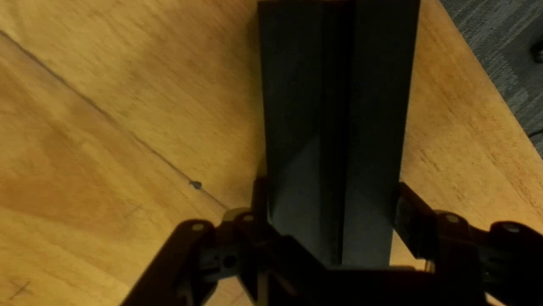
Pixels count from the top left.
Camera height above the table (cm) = 15.0
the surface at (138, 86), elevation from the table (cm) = 0.0
